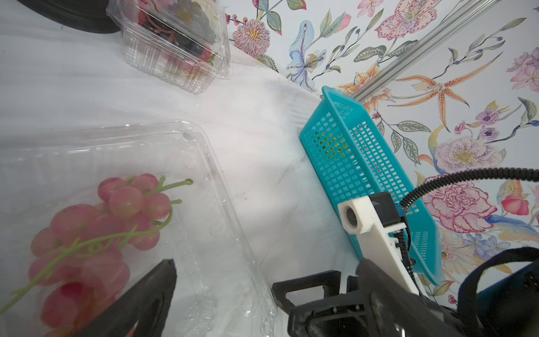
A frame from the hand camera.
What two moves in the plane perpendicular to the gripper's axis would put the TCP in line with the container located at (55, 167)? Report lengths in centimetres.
left 16.3 cm / up 2.1 cm
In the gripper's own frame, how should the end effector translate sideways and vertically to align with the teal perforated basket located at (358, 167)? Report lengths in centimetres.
right 15.5 cm / down 6.2 cm
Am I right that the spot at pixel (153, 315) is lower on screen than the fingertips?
yes
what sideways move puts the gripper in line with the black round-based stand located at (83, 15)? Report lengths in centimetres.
left 19.7 cm
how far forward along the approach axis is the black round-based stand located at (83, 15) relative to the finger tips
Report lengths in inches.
7.3 in
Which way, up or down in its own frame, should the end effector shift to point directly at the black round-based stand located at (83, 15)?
up
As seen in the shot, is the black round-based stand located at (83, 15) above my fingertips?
yes
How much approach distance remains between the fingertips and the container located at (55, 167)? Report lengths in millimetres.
65 mm
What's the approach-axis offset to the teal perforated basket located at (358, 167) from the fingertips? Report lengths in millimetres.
222 mm
